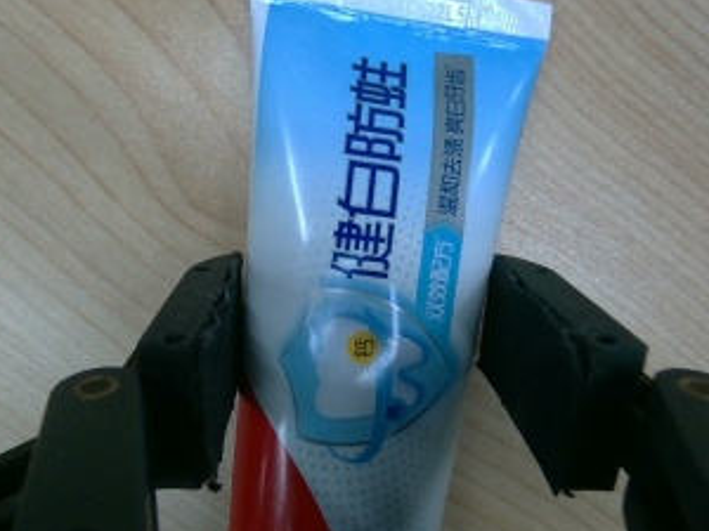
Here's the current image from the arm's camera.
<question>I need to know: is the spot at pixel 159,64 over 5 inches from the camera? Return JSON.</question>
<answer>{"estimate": false}</answer>
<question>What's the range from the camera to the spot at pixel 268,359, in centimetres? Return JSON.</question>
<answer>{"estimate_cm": 8.0}</answer>
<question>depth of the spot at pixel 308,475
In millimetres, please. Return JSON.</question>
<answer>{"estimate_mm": 78}</answer>
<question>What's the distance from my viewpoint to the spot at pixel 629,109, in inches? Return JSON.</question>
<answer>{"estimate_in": 4.4}</answer>
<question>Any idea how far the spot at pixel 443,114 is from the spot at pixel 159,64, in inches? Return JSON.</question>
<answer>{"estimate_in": 2.5}</answer>
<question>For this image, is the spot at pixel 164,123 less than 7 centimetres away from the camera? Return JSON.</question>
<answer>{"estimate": false}</answer>
